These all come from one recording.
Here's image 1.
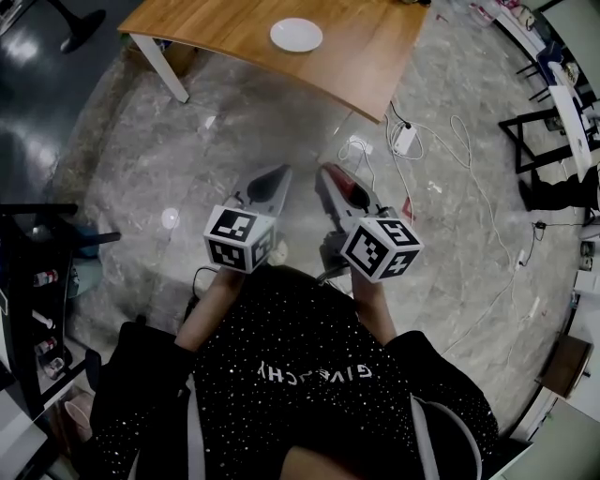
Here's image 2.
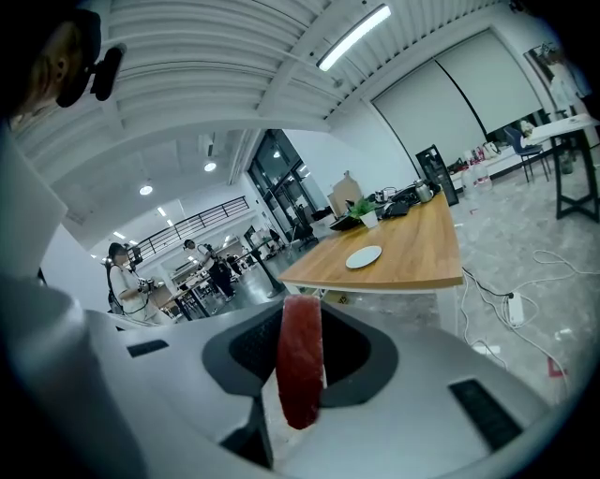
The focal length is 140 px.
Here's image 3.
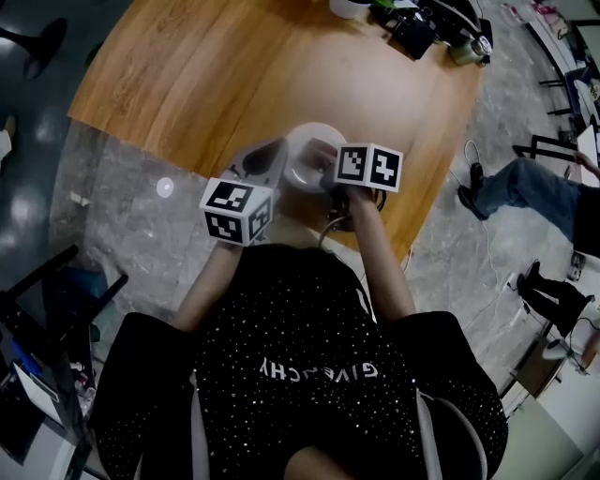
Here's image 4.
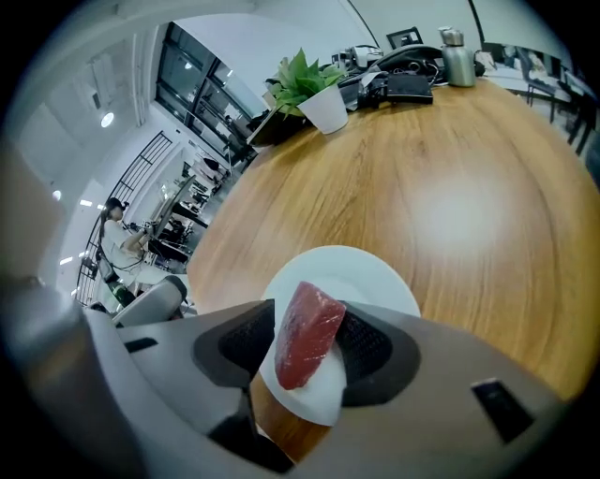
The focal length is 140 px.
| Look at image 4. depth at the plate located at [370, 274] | 0.1 metres. |
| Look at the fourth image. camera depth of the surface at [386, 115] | 0.2 metres. |
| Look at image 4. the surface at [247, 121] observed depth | 2.7 metres. |
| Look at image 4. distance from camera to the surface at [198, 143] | 3.5 metres. |
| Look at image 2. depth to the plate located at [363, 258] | 0.5 metres. |
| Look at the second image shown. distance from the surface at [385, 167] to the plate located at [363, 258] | 3.1 metres. |
